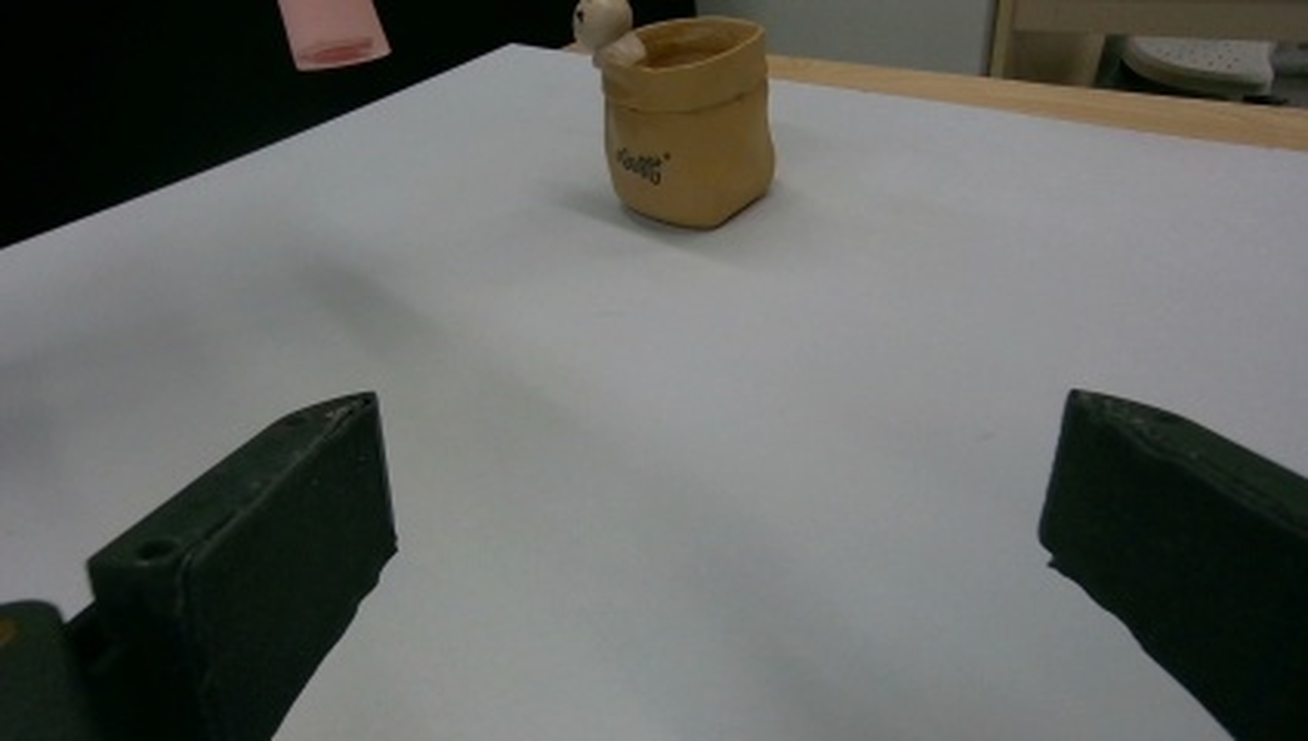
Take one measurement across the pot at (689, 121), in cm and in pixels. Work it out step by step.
Actual size ≈ 7.4 cm
Edge pixels: (606, 117), (766, 105)
Size in the image = √((766 − 606)² + (117 − 105)²) = 160 px
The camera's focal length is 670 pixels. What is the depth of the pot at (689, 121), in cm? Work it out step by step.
Depth = focal length × actual size / size in the image = 670 × 7.4 / 160 = 31.0 cm
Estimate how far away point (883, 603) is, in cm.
16.6
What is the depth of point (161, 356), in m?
0.325
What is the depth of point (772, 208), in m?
0.328
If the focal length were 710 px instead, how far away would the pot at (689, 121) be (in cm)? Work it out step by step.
Depth = focal length × actual size / size in the image = 710 × 7.4 / 160 = 32.8 cm
